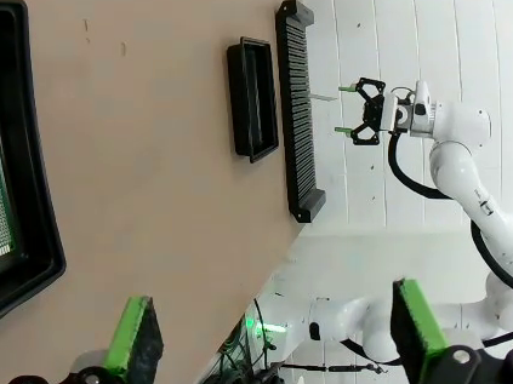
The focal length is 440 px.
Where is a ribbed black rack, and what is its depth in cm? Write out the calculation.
Position in the image: (292, 17)
Endpoints: (293, 0), (308, 222)
Apparent size = √((308 - 293)² + (222 - 0)²) = 223 px
Real size ≈ 47.5 cm
Depth = focal length × real size / apparent size = 440 × 47.5 / 223 = 93.7 cm
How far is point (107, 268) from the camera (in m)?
0.358
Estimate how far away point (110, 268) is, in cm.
36.5
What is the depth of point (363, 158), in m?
2.089
